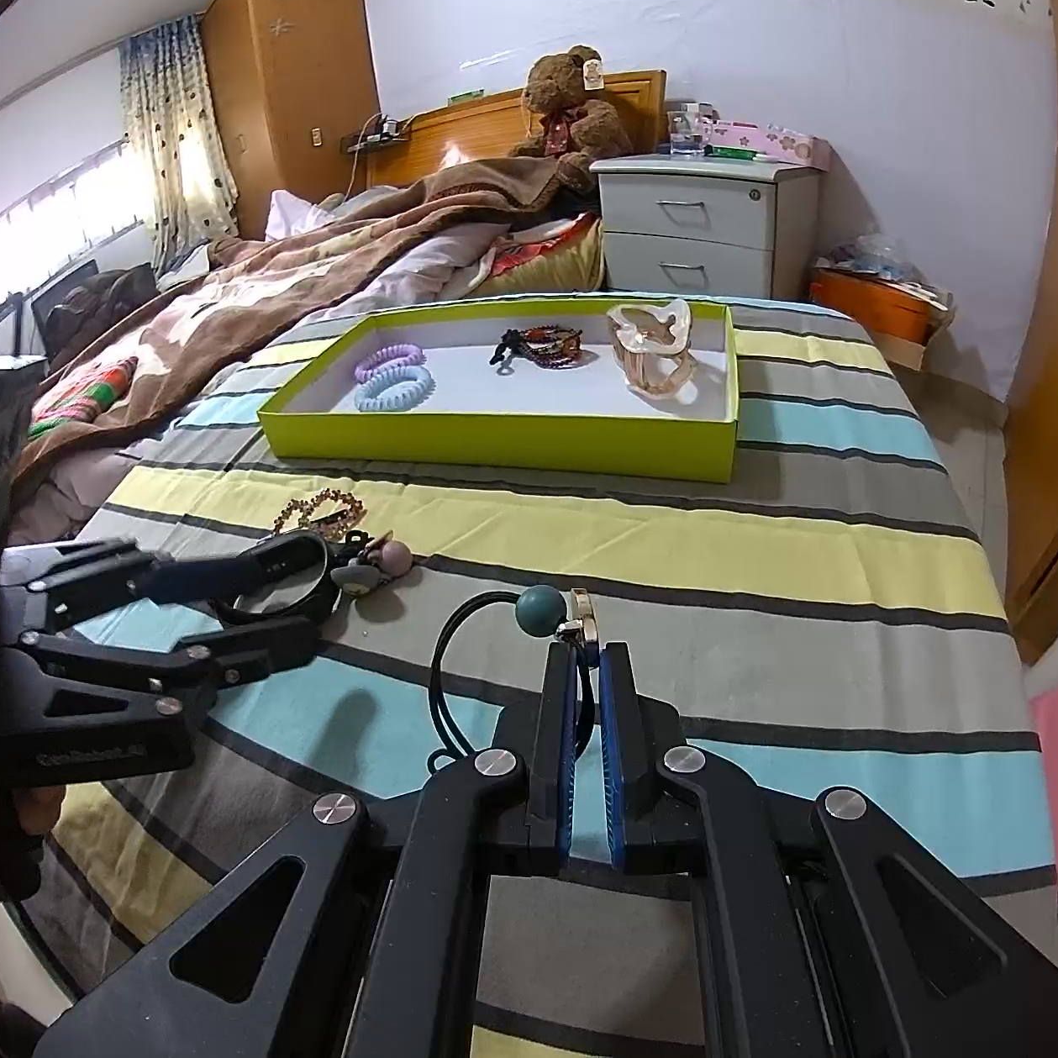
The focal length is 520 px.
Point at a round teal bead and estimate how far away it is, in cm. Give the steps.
Position in the image: (541, 608)
Opposite edges: (515, 610), (566, 610)
Apparent span = 566 - 515 = 51 px
Physical span: about 1.3 cm
Depth = focal length * physical span / apparent span = 520 * 1.3 / 51 = 13.3 cm
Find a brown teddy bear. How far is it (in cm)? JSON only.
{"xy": [583, 130], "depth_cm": 95.3}
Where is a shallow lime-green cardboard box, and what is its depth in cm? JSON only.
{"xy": [653, 445], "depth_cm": 22.7}
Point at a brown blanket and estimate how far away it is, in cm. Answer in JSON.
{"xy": [228, 323], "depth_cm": 68.7}
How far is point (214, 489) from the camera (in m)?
0.27
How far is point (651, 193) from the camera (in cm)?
89.1
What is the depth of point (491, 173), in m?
1.02
